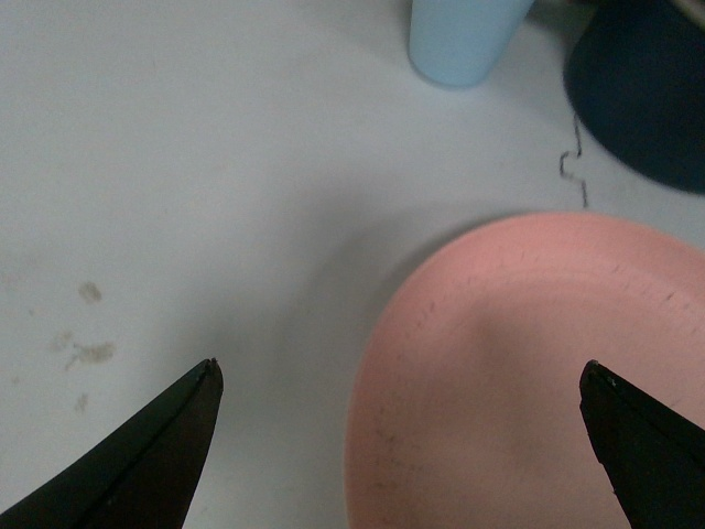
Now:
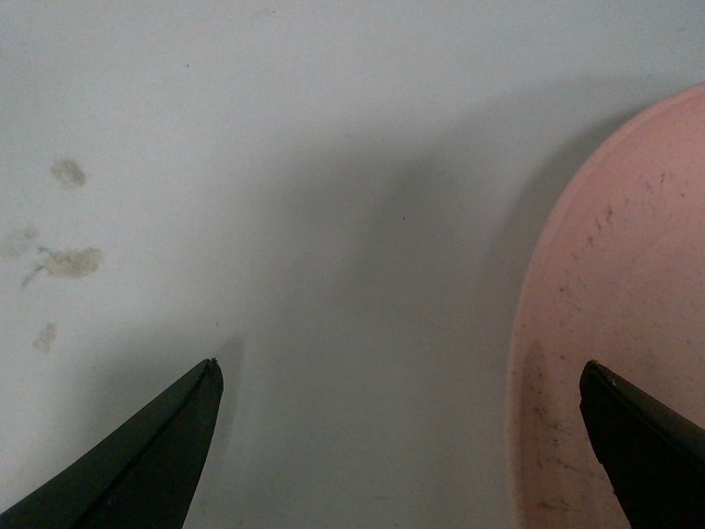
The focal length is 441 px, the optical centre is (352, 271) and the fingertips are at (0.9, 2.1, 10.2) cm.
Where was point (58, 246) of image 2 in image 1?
[86, 342]
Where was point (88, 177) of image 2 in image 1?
[103, 295]
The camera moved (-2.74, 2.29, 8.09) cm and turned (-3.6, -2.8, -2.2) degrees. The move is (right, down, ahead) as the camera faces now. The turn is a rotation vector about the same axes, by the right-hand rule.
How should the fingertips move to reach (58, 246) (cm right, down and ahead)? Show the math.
Same point in image 1: (86, 342)
Lens distortion: small
With the camera's turn undone = (86, 342) rotated by (3.6, 2.8, 2.2) degrees = (114, 303)
Disparity in y = 303 - 246 = 57 px
Pixels from centre = 303 - 271 = 32 px
Depth = (focal length * move down - pixels from centre * move ahead) / disparity = (441 * 2.29 - 32 * 8.09) / 57 = (1009.89 - 258.88) / 57 = 751.01 / 57 = 13.2 cm
Right of the camera = (x - centre x) * depth / focal length = (58 - 352) * 13.2 / 441 = -8.8 cm
Down from the camera = (y - centre y) * depth / focal length = (246 - 271) * 13.2 / 441 = -0.7 cm
Offset = (right, down, depth) - fingertips = (-8.8, -0.7, 13.2) - (0.9, 2.1, 10.2) = (-9.7, -2.8, 3.0) cm
If I closed now, would that point be between the fingertips? no
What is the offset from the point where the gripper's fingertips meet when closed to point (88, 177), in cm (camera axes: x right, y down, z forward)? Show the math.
Same point in image 1: (103, 295)
Lens distortion: small
With the camera's turn undone = (103, 295) rotated by (3.6, 2.8, 2.2) degrees = (131, 258)
Disparity in y = 258 - 177 = 81 px
Pixels from centre = 258 - 271 = -13 px
Depth = (focal length * move down - pixels from centre * move ahead) / disparity = (441 * 2.29 - (-13) * 8.09) / 81 = (1009.89 - (-105.17)) / 81 = 1115.06 / 81 = 13.8 cm
Right of the camera = (x - centre x) * depth / focal length = (88 - 352) * 13.8 / 441 = -8.3 cm
Down from the camera = (y - centre y) * depth / focal length = (177 - 271) * 13.8 / 441 = -2.9 cm
Offset = (right, down, depth) - fingertips = (-8.3, -2.9, 13.8) - (0.9, 2.1, 10.2) = (-9.2, -5.0, 3.6) cm
If I closed now, would that point be between the fingertips? no
